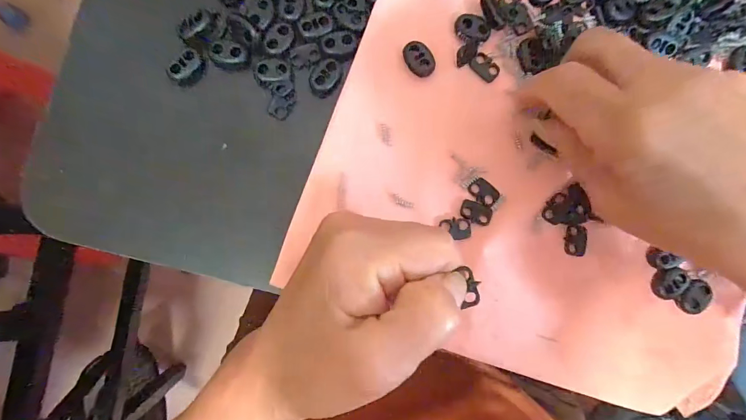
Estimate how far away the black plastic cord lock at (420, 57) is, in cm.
21.3
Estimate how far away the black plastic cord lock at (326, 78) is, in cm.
21.1
